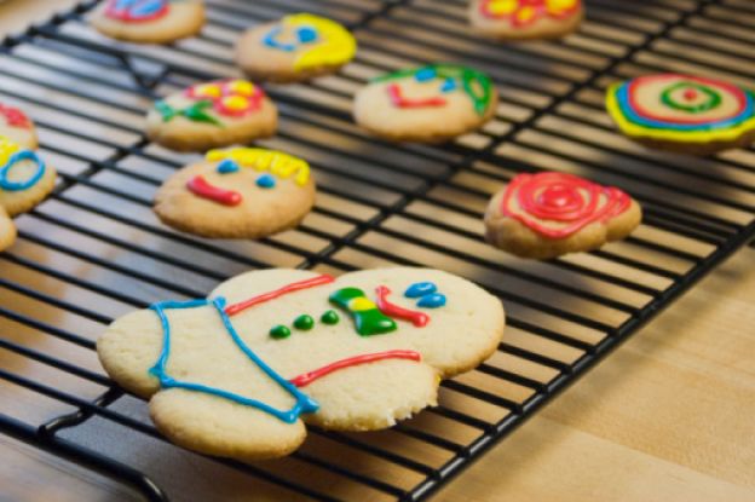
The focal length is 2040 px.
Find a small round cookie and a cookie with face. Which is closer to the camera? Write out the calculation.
Small round cookie: at (237, 194), depth: about 60.9 cm
Cookie with face: at (300, 356), depth: about 53.2 cm
Compare the depths: 53.2 < 60.9
Closer: cookie with face
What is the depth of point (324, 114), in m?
0.681
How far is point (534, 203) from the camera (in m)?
0.601
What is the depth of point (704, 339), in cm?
59.0
